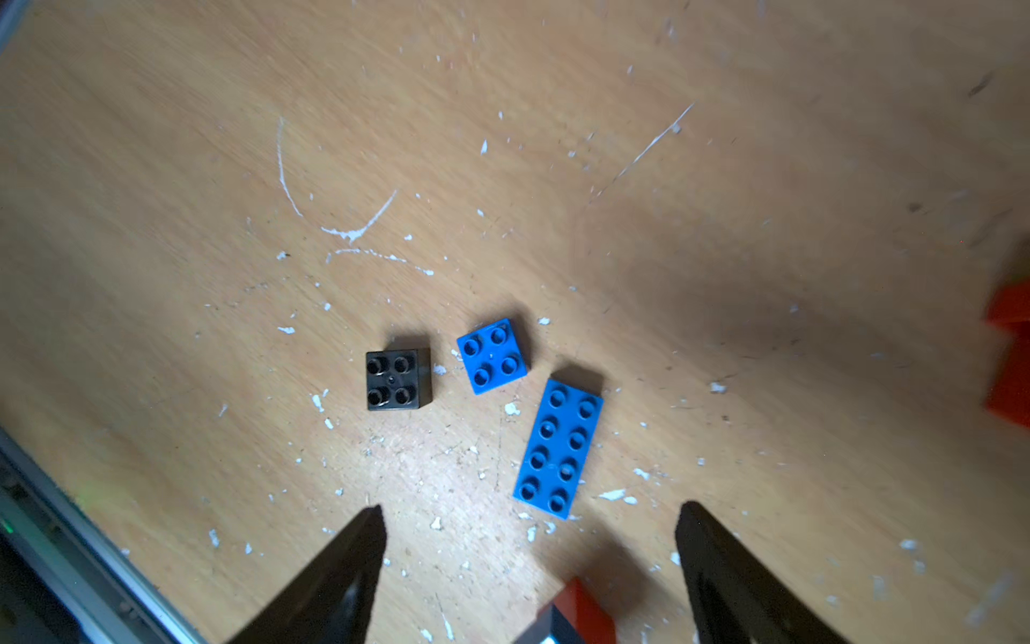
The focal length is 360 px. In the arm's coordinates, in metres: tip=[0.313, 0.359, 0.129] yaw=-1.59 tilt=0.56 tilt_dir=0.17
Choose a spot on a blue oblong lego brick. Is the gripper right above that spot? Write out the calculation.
Blue oblong lego brick: pixel (559, 441)
Where the gripper would land: (544, 438)
Offset right in the picture ~ 0.008 m
Offset up in the picture ~ -0.001 m
Picture right, in the arm's axes = (cos(yaw), sin(yaw)) = (cos(-1.59), sin(-1.59)) = (-0.019, -1.000)
Picture up, in the arm's axes = (-sin(yaw), cos(yaw)) = (1.000, -0.019)
Move = offset right * picture right + offset up * picture up = 0.008 * (-0.019, -1.000) + (-0.001) * (1.000, -0.019) = (-0.001, -0.008) m
Goal = tip + move = (0.313, 0.359) + (-0.001, -0.008) = (0.312, 0.351) m
Length of the move = sqrt((-0.001)**2 + (-0.008)**2) = 0.008 m
Lined up (within 0.02 m)? 0.008 < 0.02, so yes
